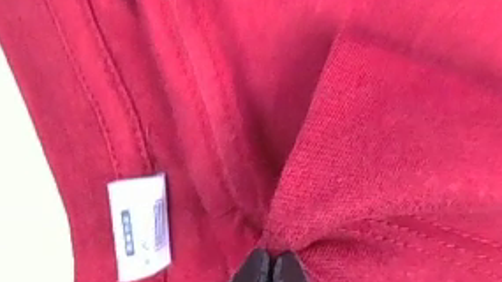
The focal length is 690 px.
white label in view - Yes.
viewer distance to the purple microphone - Not visible.
